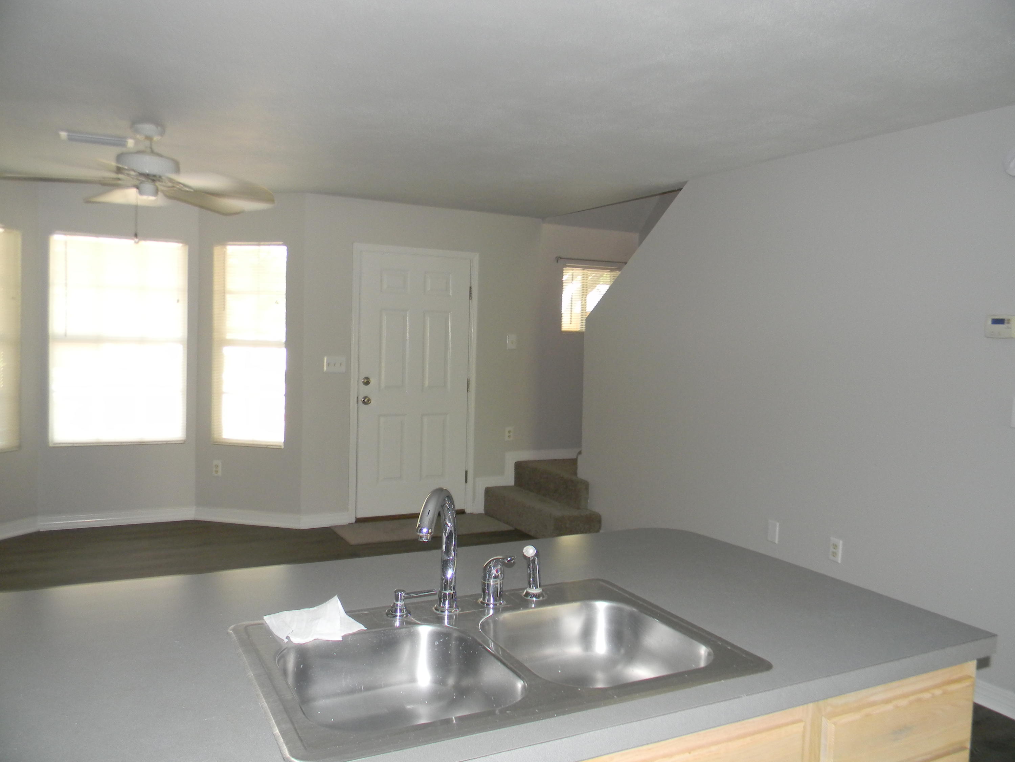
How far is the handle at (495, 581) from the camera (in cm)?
169.2
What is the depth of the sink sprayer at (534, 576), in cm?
176.4
